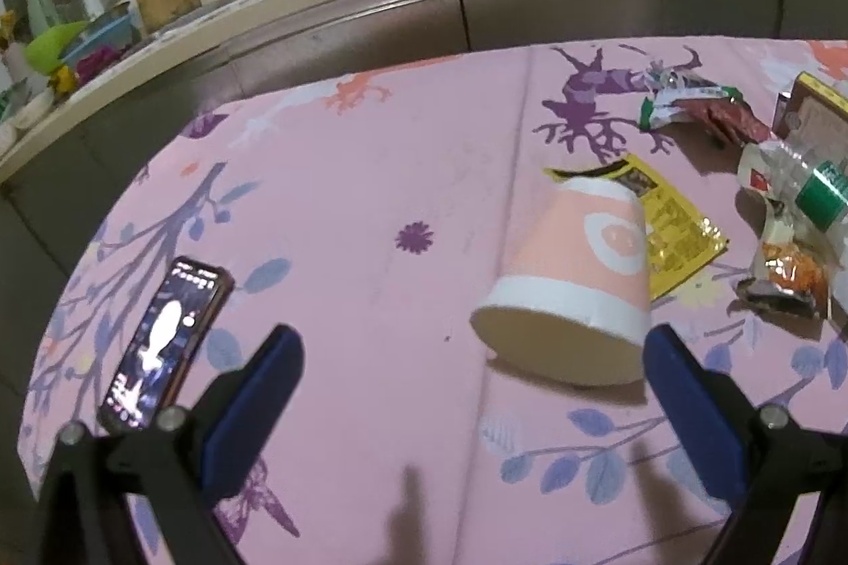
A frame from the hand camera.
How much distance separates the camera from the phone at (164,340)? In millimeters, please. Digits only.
230
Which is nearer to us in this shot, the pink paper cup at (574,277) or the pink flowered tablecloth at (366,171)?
pink paper cup
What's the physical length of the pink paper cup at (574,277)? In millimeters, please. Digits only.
98
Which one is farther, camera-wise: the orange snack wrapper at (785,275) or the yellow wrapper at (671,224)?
yellow wrapper
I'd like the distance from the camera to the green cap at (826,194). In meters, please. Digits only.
0.161
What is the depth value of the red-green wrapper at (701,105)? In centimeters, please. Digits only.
24.6
